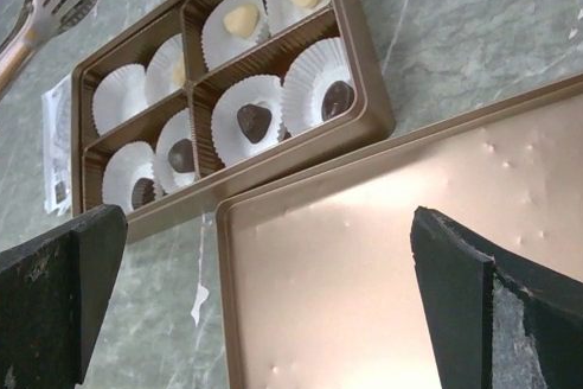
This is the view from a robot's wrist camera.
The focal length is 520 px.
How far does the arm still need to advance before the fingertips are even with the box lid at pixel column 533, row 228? 90 millimeters
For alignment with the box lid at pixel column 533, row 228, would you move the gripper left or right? right
